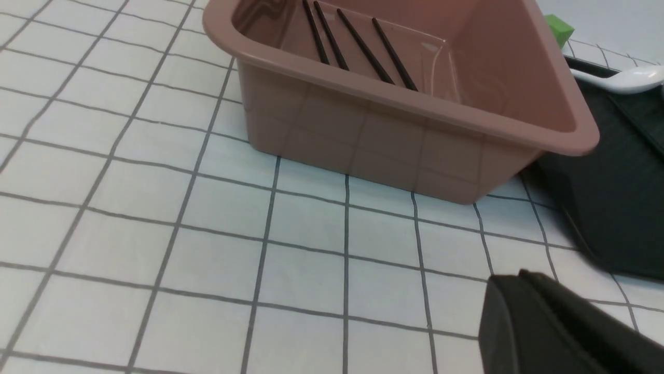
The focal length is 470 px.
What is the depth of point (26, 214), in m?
0.232
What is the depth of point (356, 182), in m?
0.311
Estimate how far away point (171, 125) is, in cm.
30.0
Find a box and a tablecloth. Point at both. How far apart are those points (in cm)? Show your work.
Box: at (394, 135), depth ≈ 26.8 cm
Tablecloth: at (156, 207), depth ≈ 25.5 cm
Offset in the image plane ≈ 13.7 cm
Depth offset = 26.8 - 25.5 = 1.3 cm
Total distance = sqrt(offset in the image plane^2 + depth offset^2) = sqrt(13.7^2 + 1.3^2) = 13.8 cm
